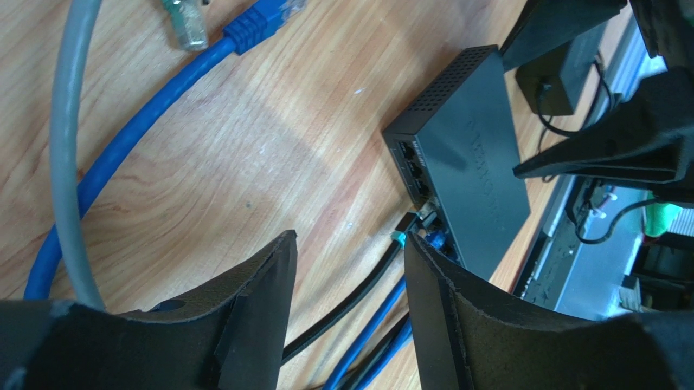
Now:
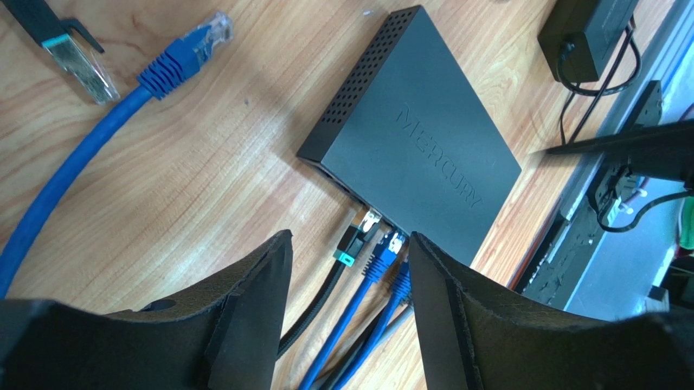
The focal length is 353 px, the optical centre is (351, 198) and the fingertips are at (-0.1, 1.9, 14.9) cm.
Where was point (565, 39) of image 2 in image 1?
[541, 80]
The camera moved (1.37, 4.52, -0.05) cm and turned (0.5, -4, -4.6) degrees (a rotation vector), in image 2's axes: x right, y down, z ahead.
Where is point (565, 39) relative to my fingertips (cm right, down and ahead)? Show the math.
Match in image 1: (541, 80)
Lens distortion: small
Corrected for the turn = (541, 80) rotated by (-0.5, 4, 4.6) degrees = (583, 96)
Shift in y = 96 − 39 = 57 px
Pixels from centre = 96 − 198 = -102 px
Depth = (focal length × move down − pixels from centre × move ahead) / shift = (353 × 4.52 − (-102) × (-0.05)) / 57 = (1595.56 − 5.1) / 57 = 1590.46 / 57 = 27.9 cm
Right of the camera ≈ 17.1 cm
Down from the camera ≈ -12.8 cm
From the fingertips = (right, down, depth) − fingertips = (17.1, -12.8, 27.9) − (-0.1, 1.9, 14.9) = (17.2, -14.7, 13.0) cm
Between the fingers? no
